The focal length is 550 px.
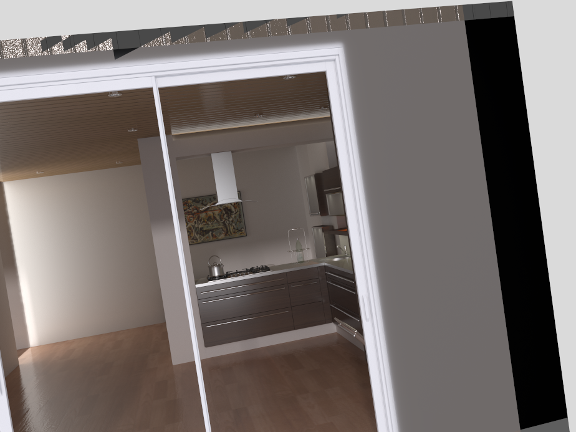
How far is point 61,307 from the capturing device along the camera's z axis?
9.08m

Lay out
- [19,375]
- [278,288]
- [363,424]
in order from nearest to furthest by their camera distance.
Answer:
1. [363,424]
2. [278,288]
3. [19,375]

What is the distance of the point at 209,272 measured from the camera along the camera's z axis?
6.70m

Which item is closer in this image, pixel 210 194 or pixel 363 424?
pixel 363 424

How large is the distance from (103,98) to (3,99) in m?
1.24

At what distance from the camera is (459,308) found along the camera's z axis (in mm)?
3536

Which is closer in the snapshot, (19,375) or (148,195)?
(148,195)

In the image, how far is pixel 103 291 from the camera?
921cm

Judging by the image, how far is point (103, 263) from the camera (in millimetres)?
9213

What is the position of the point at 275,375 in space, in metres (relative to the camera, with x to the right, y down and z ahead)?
(-0.13, 1.61, 5.57)

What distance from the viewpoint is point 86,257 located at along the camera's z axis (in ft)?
30.1

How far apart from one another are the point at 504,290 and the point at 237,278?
3653mm

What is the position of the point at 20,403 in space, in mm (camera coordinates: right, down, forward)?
(-2862, 2004, 5948)

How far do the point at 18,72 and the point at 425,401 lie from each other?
3081 millimetres

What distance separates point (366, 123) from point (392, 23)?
2.14 ft

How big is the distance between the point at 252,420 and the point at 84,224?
580 centimetres

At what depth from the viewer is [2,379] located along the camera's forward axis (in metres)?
3.03

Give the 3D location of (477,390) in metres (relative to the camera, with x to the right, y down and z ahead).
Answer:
(1.23, 1.13, 3.56)

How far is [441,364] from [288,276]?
134 inches

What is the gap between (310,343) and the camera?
6.59 metres

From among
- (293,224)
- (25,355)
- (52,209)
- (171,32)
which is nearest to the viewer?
(171,32)

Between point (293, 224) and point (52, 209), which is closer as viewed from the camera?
point (52, 209)

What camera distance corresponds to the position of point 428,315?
11.5 ft
